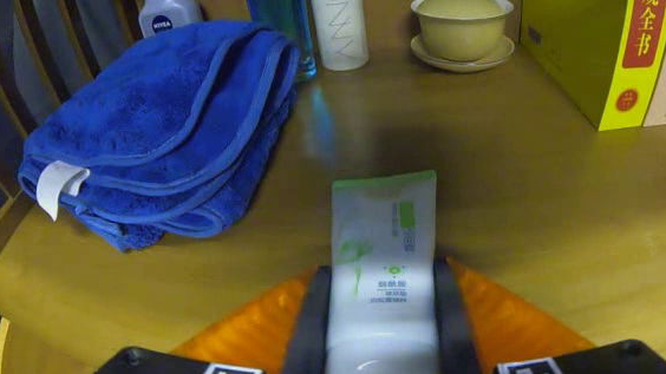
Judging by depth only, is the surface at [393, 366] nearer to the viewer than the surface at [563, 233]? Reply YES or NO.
YES.
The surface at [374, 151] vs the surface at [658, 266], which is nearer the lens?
The surface at [658, 266].
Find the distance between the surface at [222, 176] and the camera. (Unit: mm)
189 mm.
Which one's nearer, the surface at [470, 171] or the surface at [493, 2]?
The surface at [470, 171].
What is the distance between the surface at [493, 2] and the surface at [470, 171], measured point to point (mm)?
162 mm.
